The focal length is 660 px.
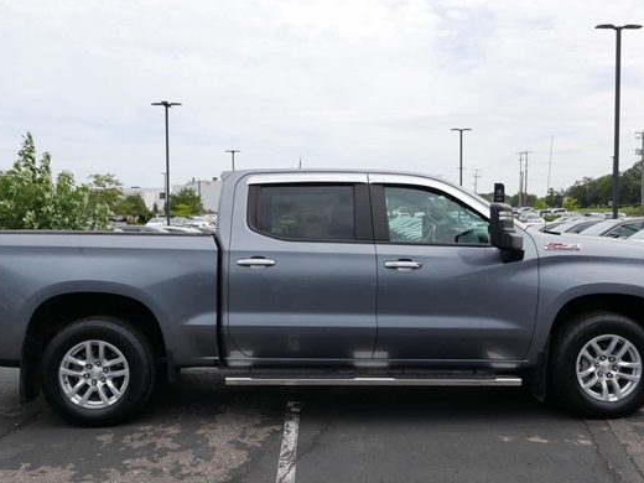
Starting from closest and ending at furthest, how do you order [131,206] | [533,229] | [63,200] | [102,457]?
[102,457]
[533,229]
[63,200]
[131,206]

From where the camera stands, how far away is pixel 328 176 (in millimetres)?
5192

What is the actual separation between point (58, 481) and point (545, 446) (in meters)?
3.23

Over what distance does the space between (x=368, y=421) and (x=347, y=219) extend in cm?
159

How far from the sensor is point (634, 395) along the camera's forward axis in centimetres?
504

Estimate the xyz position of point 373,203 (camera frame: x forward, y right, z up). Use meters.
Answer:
(5.09, 0.40, 0.29)

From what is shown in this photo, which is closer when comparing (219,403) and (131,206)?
(219,403)

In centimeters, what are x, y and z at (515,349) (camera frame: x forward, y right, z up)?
(497, 146, -82)

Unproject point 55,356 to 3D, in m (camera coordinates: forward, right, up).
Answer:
(4.83, -1.96, -0.84)

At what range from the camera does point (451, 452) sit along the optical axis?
4470 millimetres

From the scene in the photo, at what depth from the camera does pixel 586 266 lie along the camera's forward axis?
197 inches

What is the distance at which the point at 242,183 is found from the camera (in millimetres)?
5184

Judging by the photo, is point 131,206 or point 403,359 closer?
point 403,359

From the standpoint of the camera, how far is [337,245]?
4958 millimetres

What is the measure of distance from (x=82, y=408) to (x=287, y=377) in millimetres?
1558

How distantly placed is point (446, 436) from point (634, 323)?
169 centimetres

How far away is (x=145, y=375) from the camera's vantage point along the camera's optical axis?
4874mm

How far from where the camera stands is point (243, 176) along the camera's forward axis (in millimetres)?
5213

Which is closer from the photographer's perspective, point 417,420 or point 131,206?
point 417,420

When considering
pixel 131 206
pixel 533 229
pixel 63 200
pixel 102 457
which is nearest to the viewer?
pixel 102 457

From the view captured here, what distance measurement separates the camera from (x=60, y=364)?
485cm

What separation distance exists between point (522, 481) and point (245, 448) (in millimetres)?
1836

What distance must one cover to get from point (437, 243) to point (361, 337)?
0.92 metres
